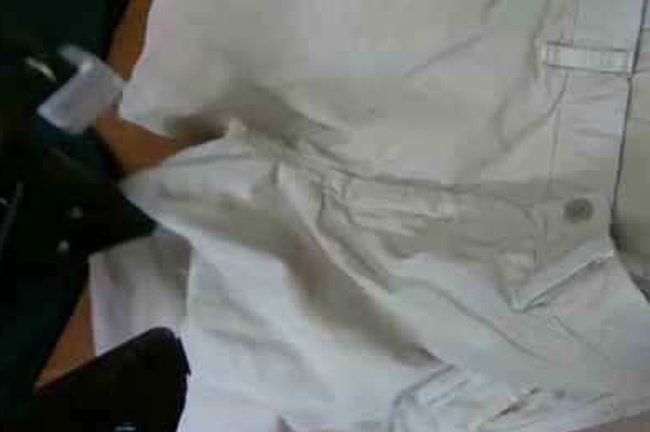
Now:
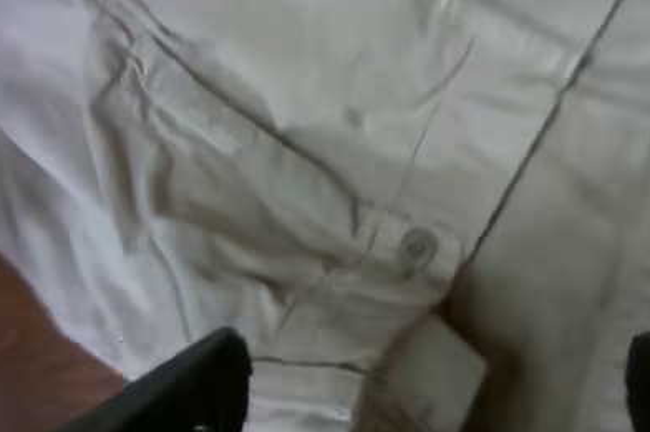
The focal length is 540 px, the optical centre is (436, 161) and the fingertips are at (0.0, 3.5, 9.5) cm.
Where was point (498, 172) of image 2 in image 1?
[612, 137]
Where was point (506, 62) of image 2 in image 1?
[591, 73]
